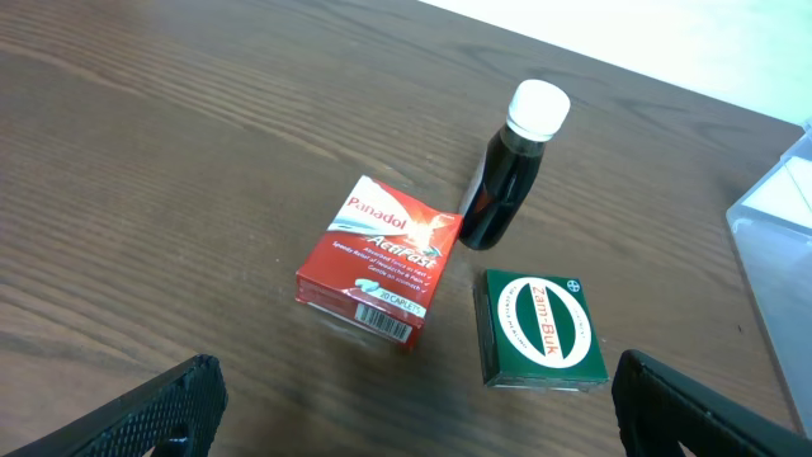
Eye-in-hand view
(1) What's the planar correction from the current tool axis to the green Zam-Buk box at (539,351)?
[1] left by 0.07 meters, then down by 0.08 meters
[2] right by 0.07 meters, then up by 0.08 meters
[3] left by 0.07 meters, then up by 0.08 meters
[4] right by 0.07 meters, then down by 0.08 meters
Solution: [4]
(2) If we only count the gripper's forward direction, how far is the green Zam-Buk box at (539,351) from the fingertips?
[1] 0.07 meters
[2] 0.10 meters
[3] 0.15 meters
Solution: [2]
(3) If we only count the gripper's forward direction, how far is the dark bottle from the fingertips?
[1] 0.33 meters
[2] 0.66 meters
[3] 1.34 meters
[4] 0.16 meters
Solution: [4]
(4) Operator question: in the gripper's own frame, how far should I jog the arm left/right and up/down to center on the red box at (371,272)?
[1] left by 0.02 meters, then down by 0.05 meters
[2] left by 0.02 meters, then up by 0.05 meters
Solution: [1]
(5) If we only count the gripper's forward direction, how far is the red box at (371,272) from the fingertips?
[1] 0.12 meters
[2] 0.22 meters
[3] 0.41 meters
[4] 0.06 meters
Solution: [1]
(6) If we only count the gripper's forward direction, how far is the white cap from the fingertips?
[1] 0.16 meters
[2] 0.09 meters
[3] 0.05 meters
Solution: [1]
